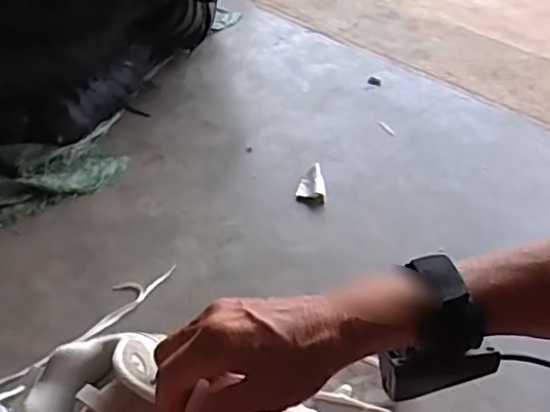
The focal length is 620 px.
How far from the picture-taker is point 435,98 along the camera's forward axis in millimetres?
1863

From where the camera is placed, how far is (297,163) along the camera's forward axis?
5.356 ft

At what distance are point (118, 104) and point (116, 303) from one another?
0.671m

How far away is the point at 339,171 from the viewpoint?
156.6 centimetres

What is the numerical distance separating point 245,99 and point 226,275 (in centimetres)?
75.0

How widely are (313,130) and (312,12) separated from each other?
0.773 metres

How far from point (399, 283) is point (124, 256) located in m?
1.053

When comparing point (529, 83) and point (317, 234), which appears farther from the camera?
point (529, 83)

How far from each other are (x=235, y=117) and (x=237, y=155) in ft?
0.622

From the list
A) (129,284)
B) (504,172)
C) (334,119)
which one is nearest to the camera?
(129,284)

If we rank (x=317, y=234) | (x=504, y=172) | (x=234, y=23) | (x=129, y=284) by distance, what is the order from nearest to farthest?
(x=129, y=284) < (x=317, y=234) < (x=504, y=172) < (x=234, y=23)

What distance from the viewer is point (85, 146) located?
162.8cm

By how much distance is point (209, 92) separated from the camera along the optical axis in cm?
190.4

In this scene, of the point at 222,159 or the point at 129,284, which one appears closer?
the point at 129,284

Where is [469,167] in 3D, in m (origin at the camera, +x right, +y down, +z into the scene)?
(0.503, -0.099, 1.583)

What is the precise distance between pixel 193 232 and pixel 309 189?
0.983ft

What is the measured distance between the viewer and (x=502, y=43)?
2.160m

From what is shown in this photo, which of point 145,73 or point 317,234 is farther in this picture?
point 145,73

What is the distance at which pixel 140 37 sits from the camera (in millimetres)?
1770

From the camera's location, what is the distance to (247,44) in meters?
2.111

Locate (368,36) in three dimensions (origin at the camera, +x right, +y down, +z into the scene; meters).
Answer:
(0.337, -0.609, 2.202)

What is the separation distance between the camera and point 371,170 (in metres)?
1.571

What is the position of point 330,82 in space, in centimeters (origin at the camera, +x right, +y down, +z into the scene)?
(17.7, -39.2, 195.8)
